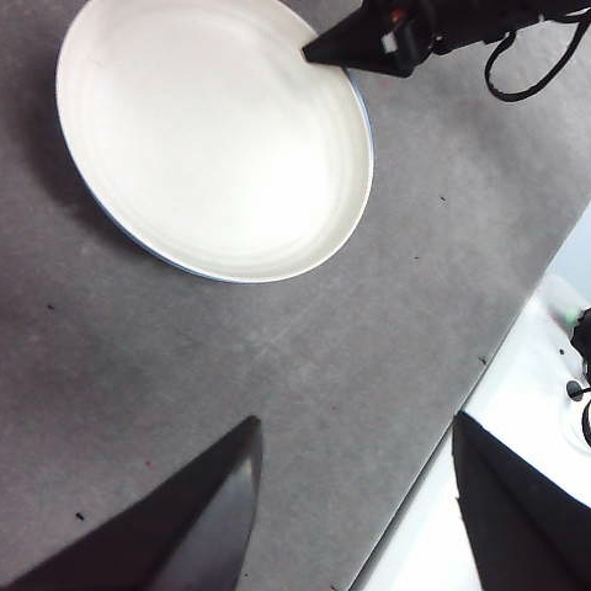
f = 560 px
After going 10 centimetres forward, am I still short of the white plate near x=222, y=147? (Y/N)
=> Y
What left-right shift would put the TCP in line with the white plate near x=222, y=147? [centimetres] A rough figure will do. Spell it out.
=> Left by ten centimetres
